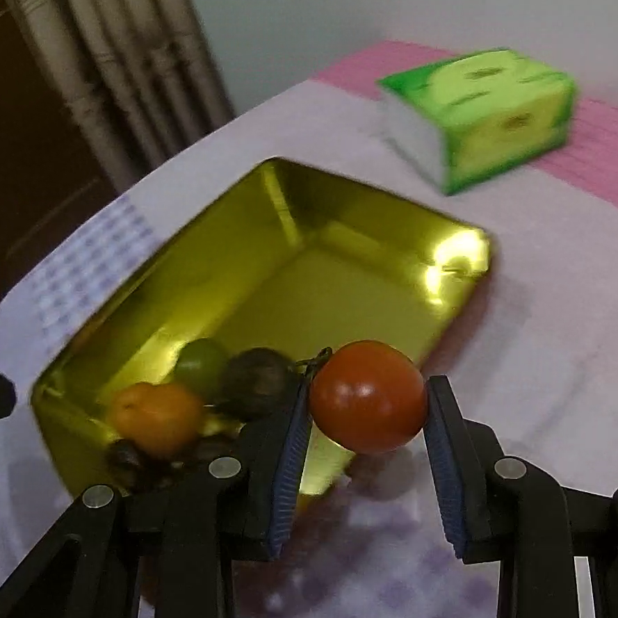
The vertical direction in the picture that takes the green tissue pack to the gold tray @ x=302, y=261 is down.
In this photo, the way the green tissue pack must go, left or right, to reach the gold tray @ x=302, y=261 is left.
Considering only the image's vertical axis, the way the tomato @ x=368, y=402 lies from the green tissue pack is down.
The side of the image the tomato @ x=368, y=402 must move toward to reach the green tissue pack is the right.
